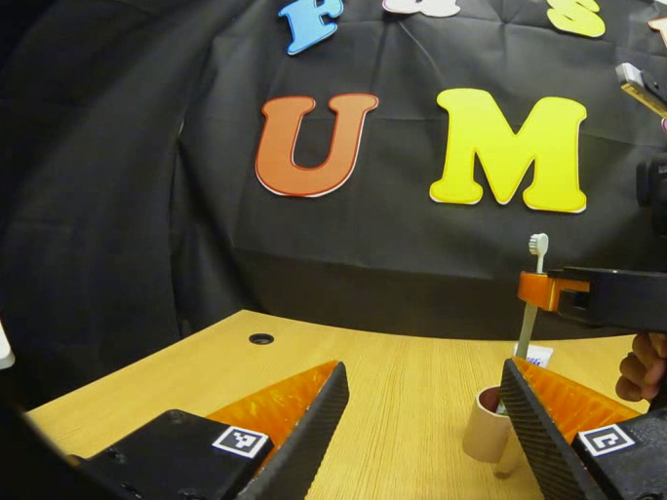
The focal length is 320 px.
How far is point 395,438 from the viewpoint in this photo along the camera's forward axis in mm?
310

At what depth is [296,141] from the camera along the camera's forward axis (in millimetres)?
660

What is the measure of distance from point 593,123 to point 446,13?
0.49m

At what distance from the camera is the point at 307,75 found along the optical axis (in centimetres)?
65.1

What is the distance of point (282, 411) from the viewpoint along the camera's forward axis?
0.10m

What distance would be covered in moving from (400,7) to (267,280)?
33.14 inches

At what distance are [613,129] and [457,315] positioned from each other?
58.5 centimetres

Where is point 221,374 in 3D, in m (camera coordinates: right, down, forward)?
(-0.193, 0.218, 0.441)

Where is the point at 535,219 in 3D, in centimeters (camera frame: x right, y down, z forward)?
(38.2, -6.5, 50.2)

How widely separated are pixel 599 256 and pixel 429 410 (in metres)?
0.48

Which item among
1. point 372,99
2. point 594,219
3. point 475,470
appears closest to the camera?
point 475,470

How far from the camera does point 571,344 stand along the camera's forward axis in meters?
0.49

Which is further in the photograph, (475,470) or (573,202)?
(573,202)

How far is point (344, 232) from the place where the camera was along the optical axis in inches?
25.11

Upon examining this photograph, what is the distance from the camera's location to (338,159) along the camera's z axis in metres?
0.64

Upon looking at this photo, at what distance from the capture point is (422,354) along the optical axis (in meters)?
0.53

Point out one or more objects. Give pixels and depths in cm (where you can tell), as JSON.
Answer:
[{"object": "toothbrush", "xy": [526, 332]}, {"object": "cup", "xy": [487, 426], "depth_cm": 23.8}]
